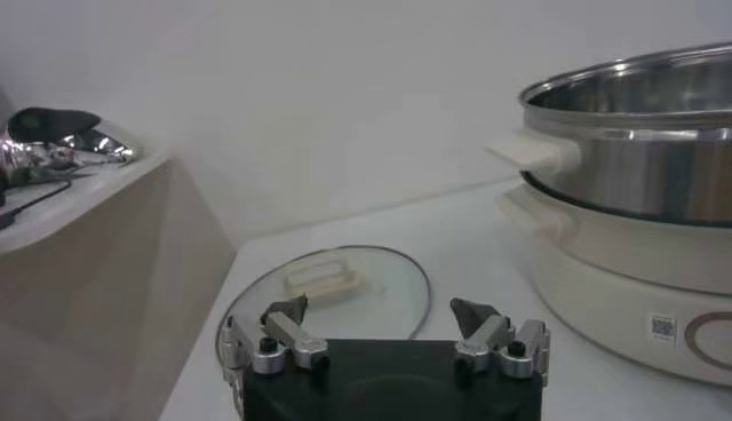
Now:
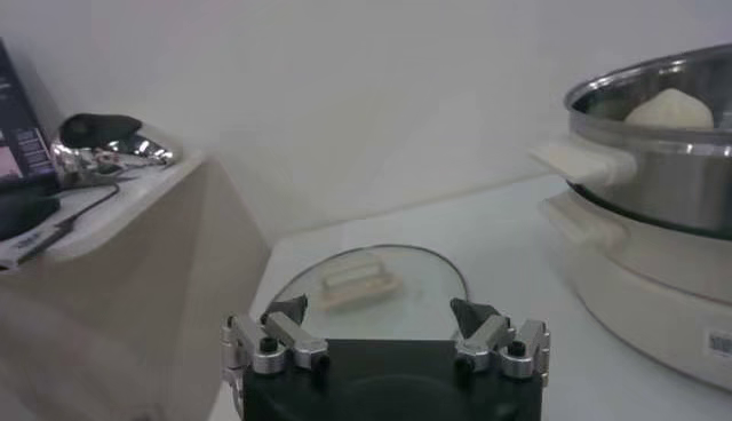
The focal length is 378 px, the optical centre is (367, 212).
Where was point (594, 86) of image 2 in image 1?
[547, 86]
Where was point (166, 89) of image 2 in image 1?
[127, 85]
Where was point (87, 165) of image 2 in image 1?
[40, 161]
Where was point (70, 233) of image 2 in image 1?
[11, 227]
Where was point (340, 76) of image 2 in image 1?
[307, 76]
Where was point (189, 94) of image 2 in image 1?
[152, 91]
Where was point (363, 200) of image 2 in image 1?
[330, 202]
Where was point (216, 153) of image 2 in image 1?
[180, 152]
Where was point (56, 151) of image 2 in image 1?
[5, 147]
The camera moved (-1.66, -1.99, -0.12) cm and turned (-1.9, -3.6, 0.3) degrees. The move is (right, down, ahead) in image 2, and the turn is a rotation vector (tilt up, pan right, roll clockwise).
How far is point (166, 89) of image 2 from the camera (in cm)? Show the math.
In image 1: (127, 85)
Lens distortion: small
Without the rotation = (127, 85) rotated by (1.9, 3.6, -0.3) degrees = (156, 77)
Shift in y = 77 − 89 = -12 px
Pixels from centre = 77 − 212 = -135 px
Depth = (focal length × move down − pixels from centre × move ahead) ÷ shift = (378 × (-1.99) − (-135) × (-0.12)) ÷ (-12) = (-752.22 − 16.2) ÷ (-12) = -768.42 ÷ (-12) = 64.0 cm
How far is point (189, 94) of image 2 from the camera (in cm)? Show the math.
In image 1: (152, 91)
Lens distortion: small
Without the rotation = (152, 91) rotated by (1.9, 3.6, -0.3) degrees = (180, 82)
Shift in y = 82 − 94 = -12 px
Pixels from centre = 82 − 212 = -130 px
Depth = (focal length × move down − pixels from centre × move ahead) ÷ shift = (378 × (-1.99) − (-130) × (-0.12)) ÷ (-12) = (-752.22 − 15.6) ÷ (-12) = -767.82 ÷ (-12) = 64.0 cm
